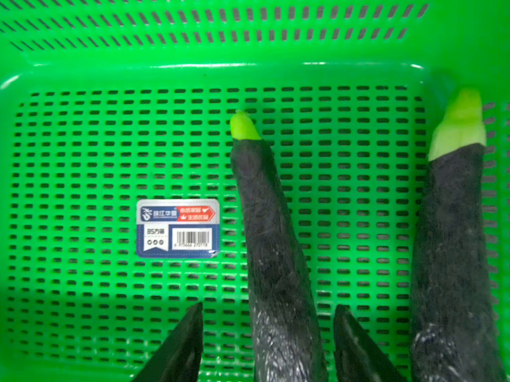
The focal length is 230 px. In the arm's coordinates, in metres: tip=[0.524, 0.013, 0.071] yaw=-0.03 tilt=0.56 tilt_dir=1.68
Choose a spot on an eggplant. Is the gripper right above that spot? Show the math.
Eggplant: pixel (274, 244)
Going straight down, the gripper lands at: (279, 280)
Offset right in the picture ≈ 0.000 m
Offset up in the picture ≈ 0.027 m
Picture right, in the arm's axes = (cos(yaw), sin(yaw)) = (cos(-0.03), sin(-0.03)) = (1.000, -0.030)
Picture up, in the arm's axes = (-sin(yaw), cos(yaw)) = (0.030, 1.000)
Move = offset right × picture right + offset up × picture up = 0.000 × (1.000, -0.030) + 0.027 × (0.030, 1.000) = (0.001, 0.027) m
New position = tip + move = (0.524, 0.013) + (0.001, 0.027) = (0.525, 0.040) m
Distance to move = √(0.001² + 0.027²) = 0.027 m
Lined up (within 0.02 m)? 0.027 ≥ 0.02, so no
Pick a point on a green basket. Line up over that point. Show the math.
Green basket: pixel (99, 139)
Going straight down, the gripper lands at: (279, 280)
Offset right in the picture ≈ -0.122 m
Offset up in the picture ≈ 0.084 m
Picture right, in the arm's axes = (cos(yaw), sin(yaw)) = (cos(-0.03), sin(-0.03)) = (1.000, -0.030)
Picture up, in the arm's axes = (-sin(yaw), cos(yaw)) = (0.030, 1.000)
Move = offset right × picture right + offset up × picture up = -0.122 × (1.000, -0.030) + 0.084 × (0.030, 1.000) = (-0.119, 0.088) m
New position = tip + move = (0.524, 0.013) + (-0.119, 0.088) = (0.405, 0.101) m
Distance to move = √((-0.119)² + 0.088²) = 0.148 m
Lined up already (within 0.02 m)? 0.148 ≥ 0.02, so no
